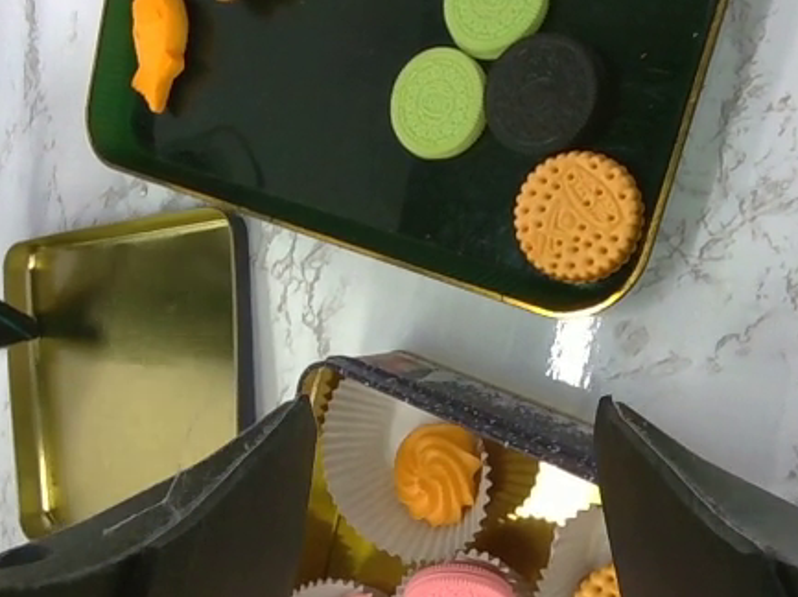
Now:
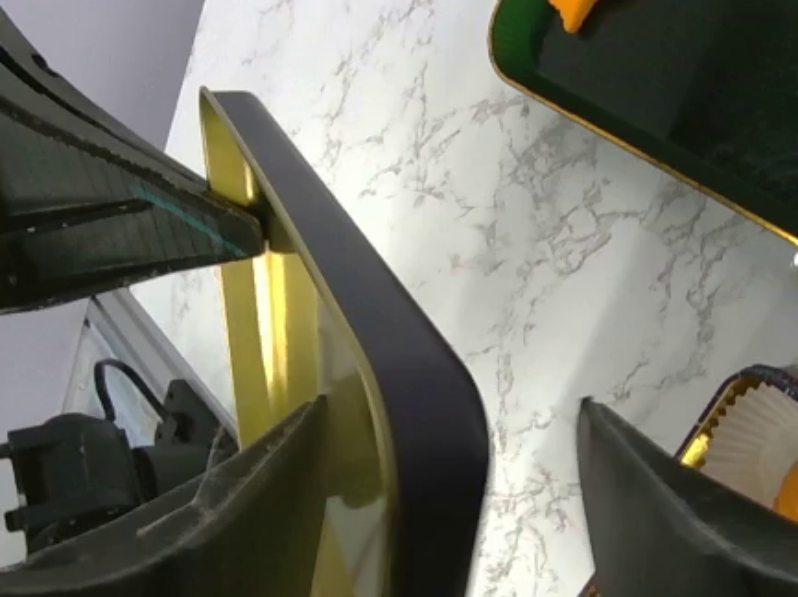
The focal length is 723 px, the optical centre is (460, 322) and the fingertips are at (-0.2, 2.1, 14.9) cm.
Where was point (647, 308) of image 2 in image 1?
[277, 339]
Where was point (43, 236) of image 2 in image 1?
out of view
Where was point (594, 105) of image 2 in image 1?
[194, 173]
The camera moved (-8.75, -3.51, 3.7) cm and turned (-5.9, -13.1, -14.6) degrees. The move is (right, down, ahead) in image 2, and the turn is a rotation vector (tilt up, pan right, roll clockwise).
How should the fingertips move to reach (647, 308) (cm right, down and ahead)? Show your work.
Match in image 1: (277, 339)
Lens distortion: small
Corrected for the turn = (277, 339) rotated by (5.9, 13.1, 14.6) degrees = (455, 241)
Parallax in x = 455 − 647 = -192 px
Pixels from centre = 455 − 460 = -5 px
Depth = (focal length × move right − pixels from centre × move ahead) ÷ parallax = (723 × (-8.75) − (-5) × 3.7) ÷ (-192) = (-6326.25 − (-18.5)) ÷ (-192) = -6307.75 ÷ (-192) = 32.9 cm
Right of the camera = (x − centre x) × depth ÷ focal length = (647 − 460) × 32.9 ÷ 723 = 8.5 cm
Down from the camera = (y − centre y) × depth ÷ focal length = (308 − 322) × 32.9 ÷ 723 = -0.6 cm
From the fingertips = (right, down, depth) − fingertips = (8.5, -0.6, 32.9) − (-0.2, 2.1, 14.9) = (8.7, -2.7, 18.0) cm
Between the fingers? no
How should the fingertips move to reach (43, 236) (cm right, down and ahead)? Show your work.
Match in image 1: out of view, so can't triangulate
Estimated depth ≈ 21.5 cm
Right of the camera ≈ -12.6 cm
Down from the camera ≈ -2.6 cm
From the fingertips = (right, down, depth) − fingertips = (-12.6, -2.6, 21.5) − (-0.2, 2.1, 14.9) = (-12.4, -4.7, 6.6) cm
Between the fingers? no
